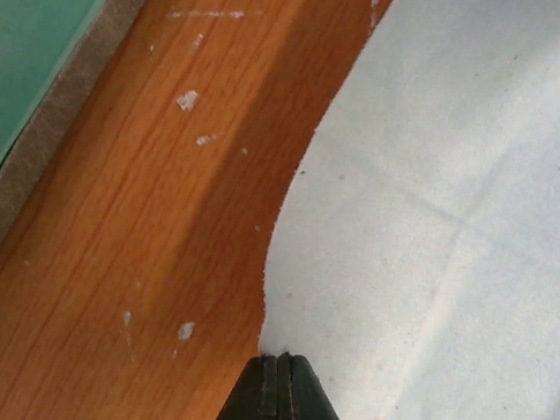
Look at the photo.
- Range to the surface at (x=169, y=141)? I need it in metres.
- 0.131 metres
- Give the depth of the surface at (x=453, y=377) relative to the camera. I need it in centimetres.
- 13.1 centimetres
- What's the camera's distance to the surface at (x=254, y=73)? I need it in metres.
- 0.130 metres
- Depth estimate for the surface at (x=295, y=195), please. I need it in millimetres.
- 129 millimetres
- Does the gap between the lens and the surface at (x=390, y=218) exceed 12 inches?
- no
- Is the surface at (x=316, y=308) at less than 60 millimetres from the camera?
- no
